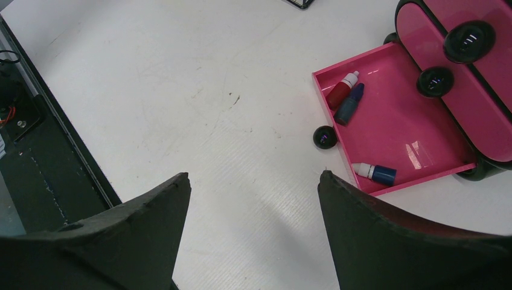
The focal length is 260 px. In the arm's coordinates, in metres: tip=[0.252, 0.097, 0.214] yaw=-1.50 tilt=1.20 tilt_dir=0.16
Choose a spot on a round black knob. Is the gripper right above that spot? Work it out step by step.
Round black knob: pixel (470, 40)
Where the gripper would land: (289, 207)
Error right in the picture ≈ 0.152 m
Error up in the picture ≈ 0.103 m
Picture right, in the arm's axes = (cos(yaw), sin(yaw)) = (cos(-1.50), sin(-1.50)) = (0.071, -0.997)
Picture up, in the arm's axes = (-sin(yaw), cos(yaw)) = (0.997, 0.071)
Move = error right × picture right + error up × picture up = 0.152 × (0.071, -0.997) + 0.103 × (0.997, 0.071) = (0.113, -0.144) m
New position = tip + move = (0.252, 0.097) + (0.113, -0.144) = (0.365, -0.047) m
Length of the move = √(0.113² + (-0.144)²) = 0.183 m
Lined up (within 0.02 m)? 0.183 ≥ 0.02, so no
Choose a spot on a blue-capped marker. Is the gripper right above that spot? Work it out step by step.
Blue-capped marker: pixel (347, 109)
Where the gripper would land: (289, 207)
Error right in the picture ≈ 0.081 m
Error up in the picture ≈ 0.119 m
Picture right, in the arm's axes = (cos(yaw), sin(yaw)) = (cos(-1.50), sin(-1.50)) = (0.071, -0.997)
Picture up, in the arm's axes = (-sin(yaw), cos(yaw)) = (0.997, 0.071)
Move = error right × picture right + error up × picture up = 0.081 × (0.071, -0.997) + 0.119 × (0.997, 0.071) = (0.124, -0.072) m
New position = tip + move = (0.252, 0.097) + (0.124, -0.072) = (0.376, 0.025) m
Length of the move = √(0.124² + (-0.072)²) = 0.143 m
Lined up (within 0.02 m)? 0.143 ≥ 0.02, so no
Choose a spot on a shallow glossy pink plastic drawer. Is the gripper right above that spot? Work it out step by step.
Shallow glossy pink plastic drawer: pixel (454, 12)
Where the gripper would land: (289, 207)
Error right in the picture ≈ 0.153 m
Error up in the picture ≈ 0.140 m
Picture right, in the arm's axes = (cos(yaw), sin(yaw)) = (cos(-1.50), sin(-1.50)) = (0.071, -0.997)
Picture up, in the arm's axes = (-sin(yaw), cos(yaw)) = (0.997, 0.071)
Move = error right × picture right + error up × picture up = 0.153 × (0.071, -0.997) + 0.140 × (0.997, 0.071) = (0.150, -0.143) m
New position = tip + move = (0.252, 0.097) + (0.150, -0.143) = (0.402, -0.046) m
Length of the move = √(0.150² + (-0.143)²) = 0.207 m
Lined up (within 0.02 m)? 0.207 ≥ 0.02, so no
